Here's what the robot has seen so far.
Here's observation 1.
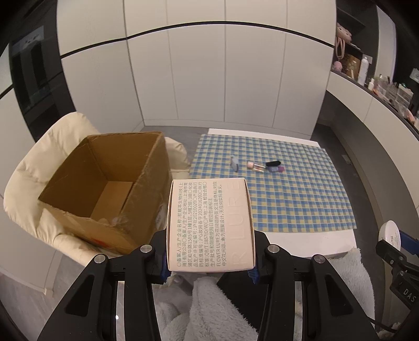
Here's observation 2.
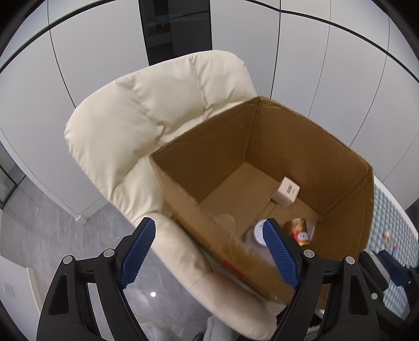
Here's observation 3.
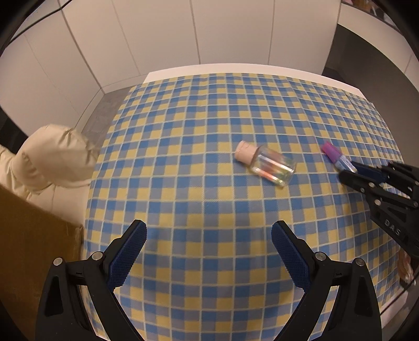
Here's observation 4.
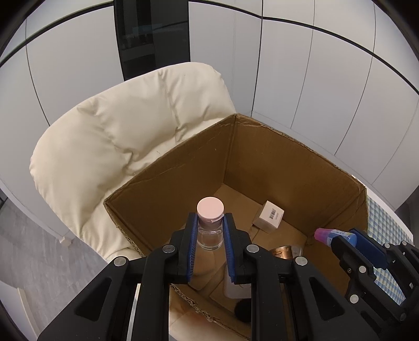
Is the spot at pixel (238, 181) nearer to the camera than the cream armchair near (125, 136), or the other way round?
the cream armchair near (125, 136)

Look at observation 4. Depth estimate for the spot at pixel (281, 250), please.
approximately 281 mm

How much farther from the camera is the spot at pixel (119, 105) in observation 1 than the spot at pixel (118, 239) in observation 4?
956 mm

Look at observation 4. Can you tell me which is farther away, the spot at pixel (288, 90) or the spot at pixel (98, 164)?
the spot at pixel (288, 90)

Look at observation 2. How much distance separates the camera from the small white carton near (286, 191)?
approximately 357 mm

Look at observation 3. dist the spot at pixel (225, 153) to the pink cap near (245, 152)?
approximately 31 mm

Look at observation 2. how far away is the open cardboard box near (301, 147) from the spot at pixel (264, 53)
approximately 1134 mm

